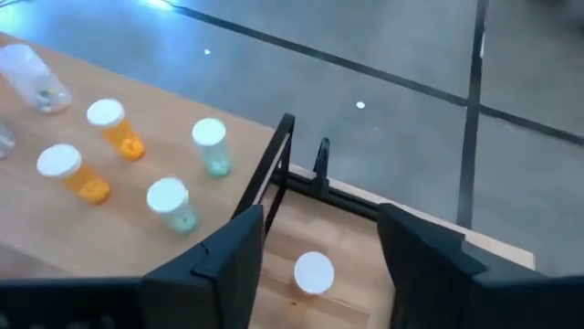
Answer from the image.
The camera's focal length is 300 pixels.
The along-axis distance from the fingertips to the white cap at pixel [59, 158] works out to 4 in.
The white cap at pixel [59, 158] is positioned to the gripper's left.
